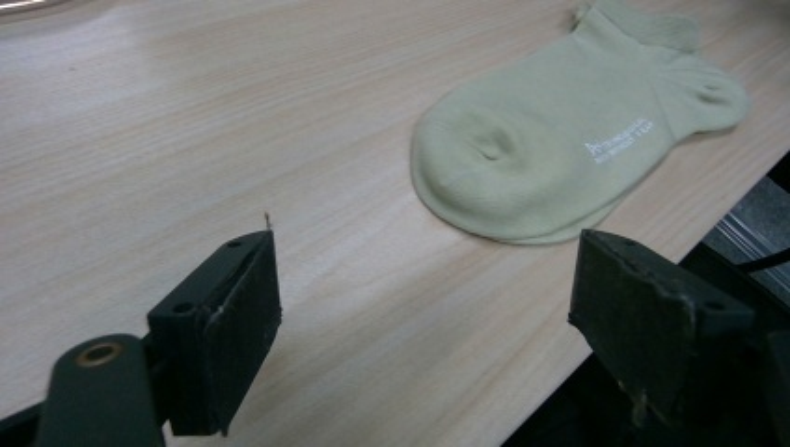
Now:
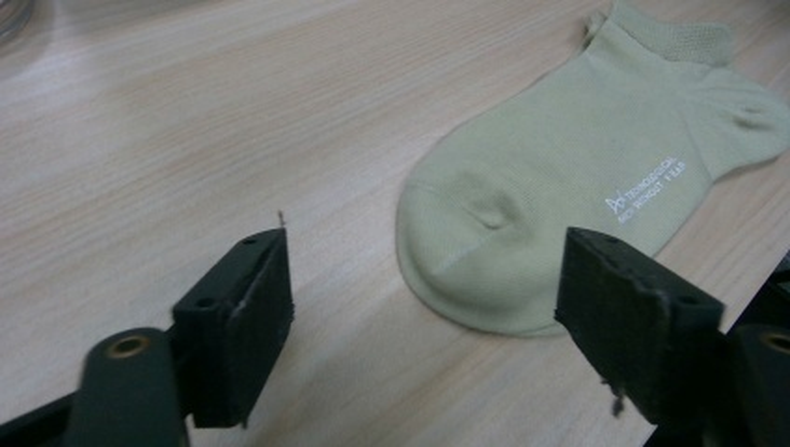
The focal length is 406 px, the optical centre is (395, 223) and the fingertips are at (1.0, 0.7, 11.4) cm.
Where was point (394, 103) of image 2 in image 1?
[409, 62]
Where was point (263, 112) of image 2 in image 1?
[300, 62]
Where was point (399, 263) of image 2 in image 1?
[413, 180]
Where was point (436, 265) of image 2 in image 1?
[444, 178]
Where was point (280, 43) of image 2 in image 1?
[314, 10]
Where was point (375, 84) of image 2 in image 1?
[394, 47]
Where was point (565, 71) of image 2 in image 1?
[554, 47]
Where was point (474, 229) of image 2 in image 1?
[476, 158]
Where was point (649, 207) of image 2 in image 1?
[622, 155]
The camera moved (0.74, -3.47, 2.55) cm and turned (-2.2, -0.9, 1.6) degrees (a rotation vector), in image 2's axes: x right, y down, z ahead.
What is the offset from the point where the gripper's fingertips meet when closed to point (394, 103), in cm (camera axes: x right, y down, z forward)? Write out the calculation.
Same point in image 1: (409, 62)
Lens distortion: small
Corrected for the turn = (409, 62) rotated by (2.2, 0.9, -1.6) degrees = (411, 43)
Parallax in y = 43 - 103 = -60 px
Pixels from centre = 43 - 223 = -180 px
Depth = (focal length · move down - pixels from centre · move ahead) / parallax = (406 · (-3.47) - (-180) · 2.55) / (-60) = (-1408.82 - (-459)) / (-60) = -949.82 / (-60) = 15.8 cm
Right of the camera = (x - centre x) · depth / focal length = (394 - 395) · 15.8 / 406 = 0.0 cm
Down from the camera = (y - centre y) · depth / focal length = (103 - 223) · 15.8 / 406 = -4.7 cm
From the fingertips = (right, down, depth) - fingertips = (0.0, -4.7, 15.8) - (1.0, 0.7, 11.4) = (-1.0, -5.4, 4.4) cm
Would closing now pinch that exact spot? no
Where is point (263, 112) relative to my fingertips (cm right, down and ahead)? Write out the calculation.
Same point in image 1: (300, 62)
Lens distortion: small
Corrected for the turn = (300, 62) rotated by (2.2, 0.9, -1.6) degrees = (301, 47)
Parallax in y = 47 - 112 = -65 px
Pixels from centre = 47 - 223 = -176 px
Depth = (focal length · move down - pixels from centre · move ahead) / parallax = (406 · (-3.47) - (-176) · 2.55) / (-65) = (-1408.82 - (-448.8)) / (-65) = -960.02 / (-65) = 14.8 cm
Right of the camera = (x - centre x) · depth / focal length = (263 - 395) · 14.8 / 406 = -4.8 cm
Down from the camera = (y - centre y) · depth / focal length = (112 - 223) · 14.8 / 406 = -4.0 cm
From the fingertips = (right, down, depth) - fingertips = (-4.8, -4.0, 14.8) - (1.0, 0.7, 11.4) = (-5.8, -4.7, 3.4) cm
Would closing now pinch that exact spot? no
